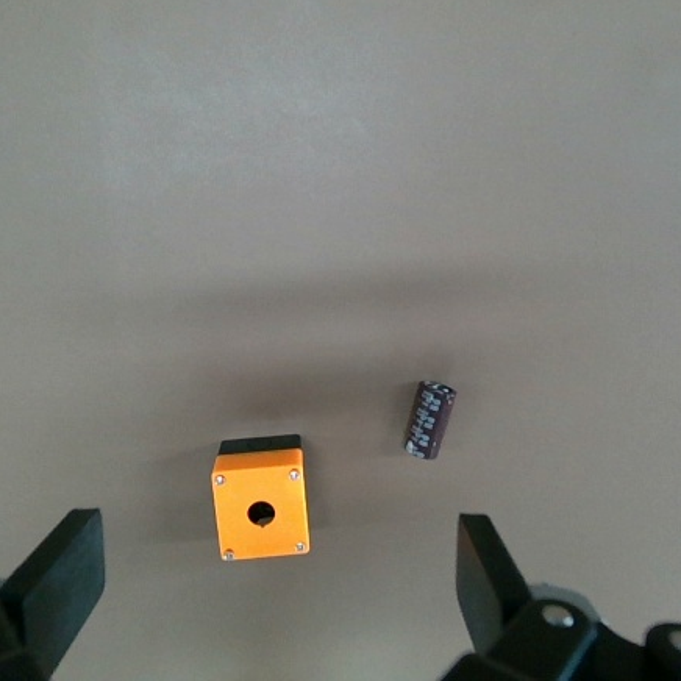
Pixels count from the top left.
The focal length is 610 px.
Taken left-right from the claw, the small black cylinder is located 11 cm to the right.
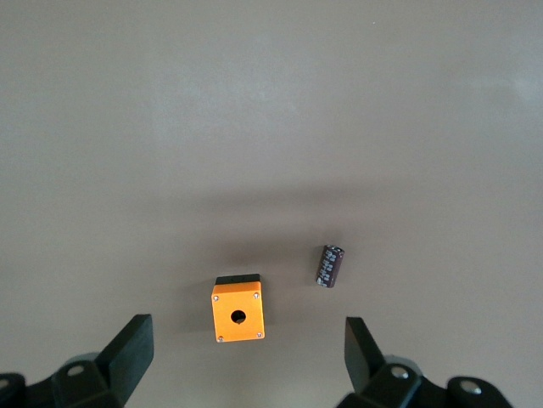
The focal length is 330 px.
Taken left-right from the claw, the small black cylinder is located 11 cm to the right.
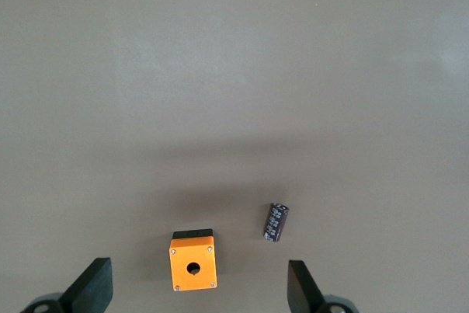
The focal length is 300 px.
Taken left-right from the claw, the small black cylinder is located 11 cm to the right.
